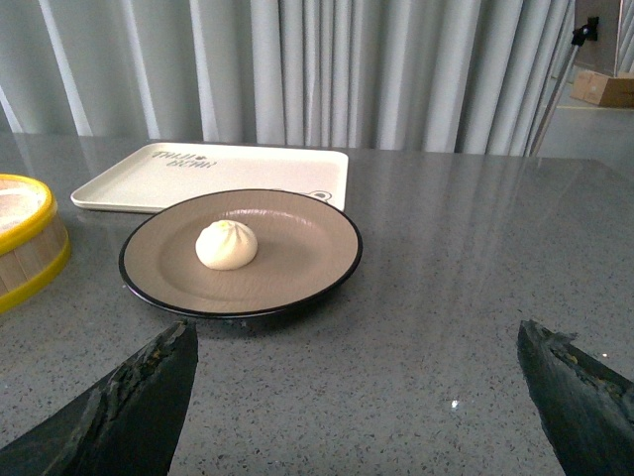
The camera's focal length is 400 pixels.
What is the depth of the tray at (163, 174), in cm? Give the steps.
Actual size ≈ 38.7 cm
Opposite edges: (95, 178), (346, 178)
Size in pixels = 346 − 95 = 251 px
Depth = focal length × actual size / size in pixels = 400 × 38.7 / 251 = 61.7 cm
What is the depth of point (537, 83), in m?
0.69
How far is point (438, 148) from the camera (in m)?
0.79
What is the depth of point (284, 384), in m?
0.29
